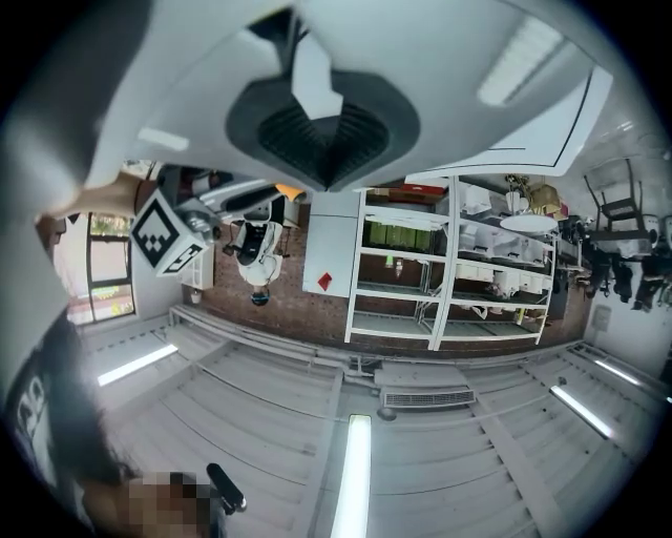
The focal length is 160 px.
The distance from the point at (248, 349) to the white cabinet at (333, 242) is 2.48 m.
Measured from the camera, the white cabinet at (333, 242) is 1.64 m away.
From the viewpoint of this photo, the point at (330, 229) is 1.64 m away.
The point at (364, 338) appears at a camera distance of 2.30 m.
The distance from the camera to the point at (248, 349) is 2.50 m.
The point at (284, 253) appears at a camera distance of 2.41 m.
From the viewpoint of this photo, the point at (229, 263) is 2.58 m away.
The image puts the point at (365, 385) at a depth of 1.84 m.
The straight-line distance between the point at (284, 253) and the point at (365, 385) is 2.25 m.
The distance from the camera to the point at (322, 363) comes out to 1.96 m.
